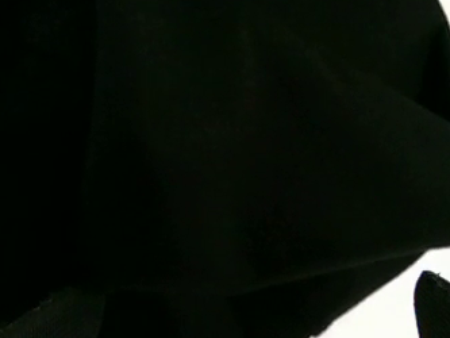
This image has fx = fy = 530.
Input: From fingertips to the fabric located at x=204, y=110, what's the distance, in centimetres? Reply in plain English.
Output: Looks like 5.3 cm.
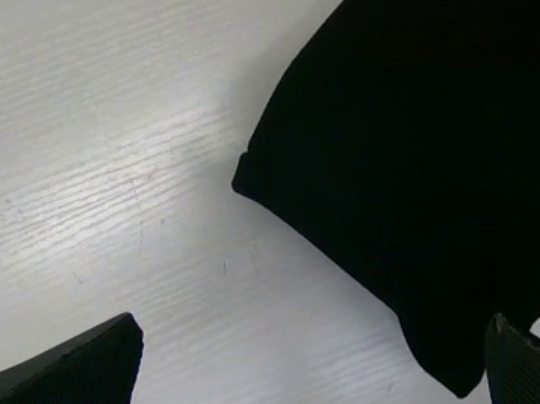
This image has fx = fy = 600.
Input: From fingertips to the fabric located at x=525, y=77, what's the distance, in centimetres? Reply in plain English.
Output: Looks like 18.4 cm.
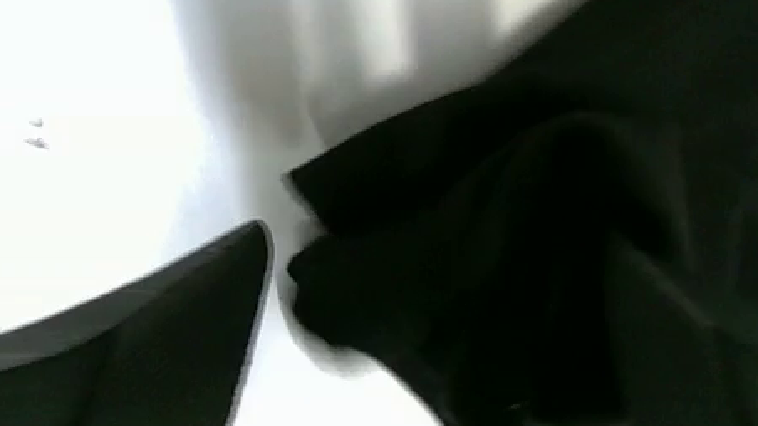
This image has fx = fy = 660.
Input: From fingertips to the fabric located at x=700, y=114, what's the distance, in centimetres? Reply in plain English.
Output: Looks like 7.9 cm.
